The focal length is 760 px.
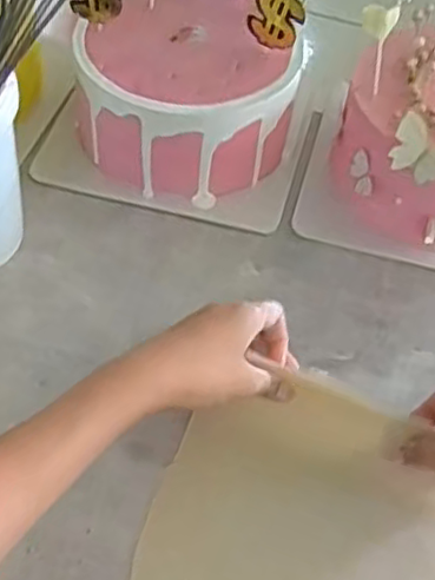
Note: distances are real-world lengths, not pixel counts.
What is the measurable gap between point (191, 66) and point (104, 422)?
32.4 cm

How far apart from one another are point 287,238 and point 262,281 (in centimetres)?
5.0

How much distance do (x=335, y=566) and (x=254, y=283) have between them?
221 mm

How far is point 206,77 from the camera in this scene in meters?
0.587

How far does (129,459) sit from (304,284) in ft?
0.643

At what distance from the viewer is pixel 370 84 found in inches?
23.46

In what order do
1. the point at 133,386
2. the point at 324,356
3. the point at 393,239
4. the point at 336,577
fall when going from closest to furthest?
the point at 133,386 → the point at 336,577 → the point at 324,356 → the point at 393,239

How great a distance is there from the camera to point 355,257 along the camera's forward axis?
602 millimetres

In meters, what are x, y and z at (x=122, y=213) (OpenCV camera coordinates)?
(-0.077, -0.061, 0.617)

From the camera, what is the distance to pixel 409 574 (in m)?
0.440

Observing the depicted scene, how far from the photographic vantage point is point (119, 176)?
2.038 feet

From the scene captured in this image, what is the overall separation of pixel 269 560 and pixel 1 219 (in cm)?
29.8

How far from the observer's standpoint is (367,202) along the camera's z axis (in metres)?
0.593

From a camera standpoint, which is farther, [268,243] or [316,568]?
[268,243]

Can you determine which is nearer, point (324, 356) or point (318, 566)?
point (318, 566)

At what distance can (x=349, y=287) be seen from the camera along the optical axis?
22.83 inches

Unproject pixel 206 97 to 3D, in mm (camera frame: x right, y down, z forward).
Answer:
(-8, -140, 575)

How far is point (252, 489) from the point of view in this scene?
0.472 m

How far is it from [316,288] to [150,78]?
20.0cm

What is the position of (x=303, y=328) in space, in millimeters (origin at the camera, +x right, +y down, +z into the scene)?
(62, 28, 552)

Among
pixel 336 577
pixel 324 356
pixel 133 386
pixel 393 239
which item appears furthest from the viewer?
pixel 393 239

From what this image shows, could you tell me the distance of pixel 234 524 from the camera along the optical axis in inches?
17.99

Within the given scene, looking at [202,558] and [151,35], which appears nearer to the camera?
[202,558]
